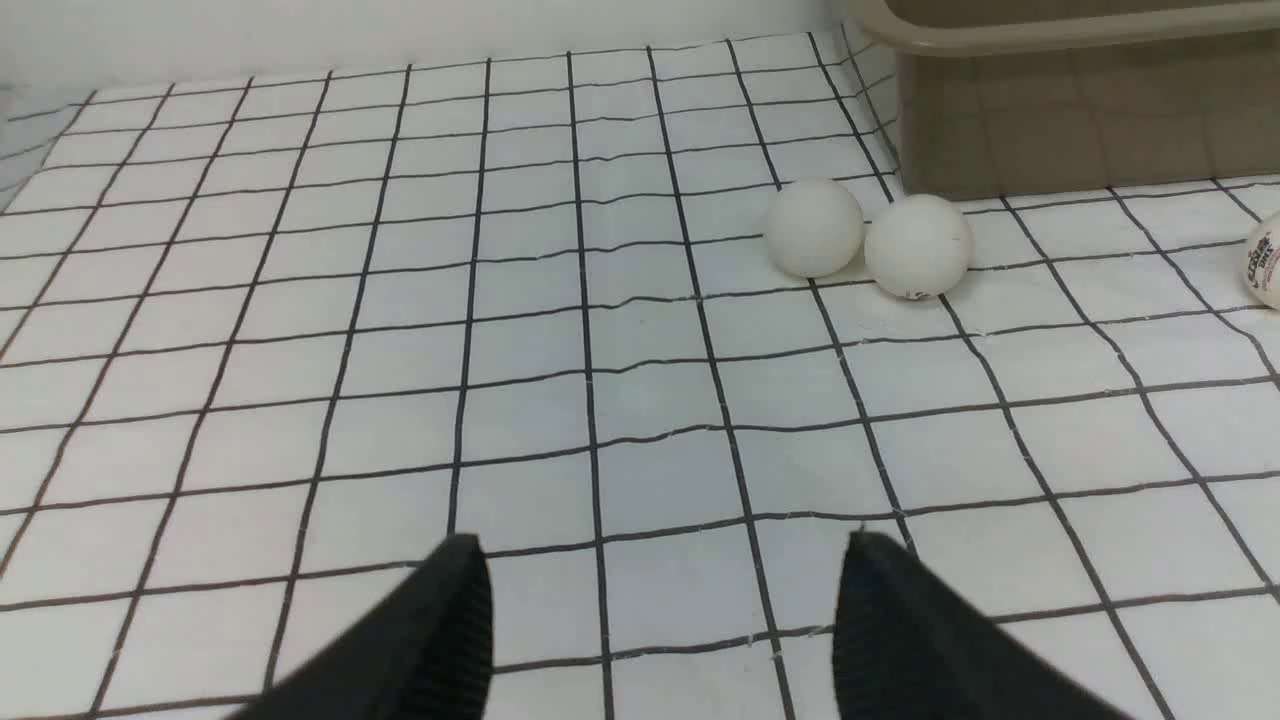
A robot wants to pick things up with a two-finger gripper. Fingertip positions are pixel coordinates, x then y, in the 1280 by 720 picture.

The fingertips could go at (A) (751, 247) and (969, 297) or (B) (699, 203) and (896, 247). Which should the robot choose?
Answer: A

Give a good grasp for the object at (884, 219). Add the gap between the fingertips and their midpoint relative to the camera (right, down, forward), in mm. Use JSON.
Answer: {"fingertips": [[756, 239], [974, 284]], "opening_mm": 90, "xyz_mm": [89, -46, 372]}

